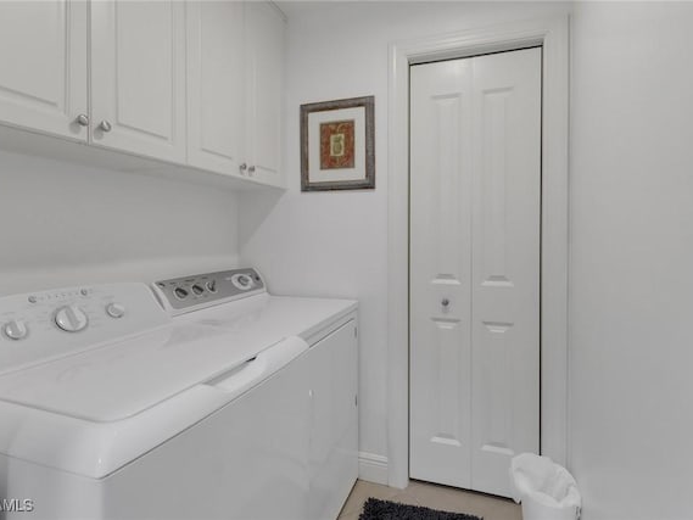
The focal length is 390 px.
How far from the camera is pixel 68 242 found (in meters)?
1.32

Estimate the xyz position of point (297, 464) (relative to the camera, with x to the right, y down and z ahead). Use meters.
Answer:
(-0.15, 0.64, 1.22)

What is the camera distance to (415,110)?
2010mm

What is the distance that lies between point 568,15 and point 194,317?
6.74ft

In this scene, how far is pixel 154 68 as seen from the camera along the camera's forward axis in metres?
1.24

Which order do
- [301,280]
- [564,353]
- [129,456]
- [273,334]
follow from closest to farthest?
1. [129,456]
2. [273,334]
3. [564,353]
4. [301,280]

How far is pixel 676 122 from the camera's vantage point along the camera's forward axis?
0.68 meters

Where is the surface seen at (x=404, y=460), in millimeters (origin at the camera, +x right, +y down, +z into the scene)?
(299, 1034, 2009)

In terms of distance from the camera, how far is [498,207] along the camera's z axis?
6.23ft

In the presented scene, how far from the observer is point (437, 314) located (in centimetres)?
200

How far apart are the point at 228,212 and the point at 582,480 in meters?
2.04

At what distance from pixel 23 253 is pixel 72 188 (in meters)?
0.28

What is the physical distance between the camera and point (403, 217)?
6.46 ft

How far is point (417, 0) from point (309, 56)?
23.7 inches

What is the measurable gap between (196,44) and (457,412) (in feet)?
6.57

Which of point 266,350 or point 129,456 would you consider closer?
point 129,456

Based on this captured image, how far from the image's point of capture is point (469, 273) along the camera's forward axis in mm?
1944

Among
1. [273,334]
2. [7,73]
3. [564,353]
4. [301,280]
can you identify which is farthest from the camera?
[301,280]

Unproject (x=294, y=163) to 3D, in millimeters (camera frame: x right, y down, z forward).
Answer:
(-291, -532, 2143)

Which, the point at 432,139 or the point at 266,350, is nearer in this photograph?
the point at 266,350

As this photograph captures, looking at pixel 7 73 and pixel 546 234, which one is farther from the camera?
pixel 546 234

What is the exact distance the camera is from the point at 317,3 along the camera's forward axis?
2011 millimetres

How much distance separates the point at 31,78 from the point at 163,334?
0.76 m
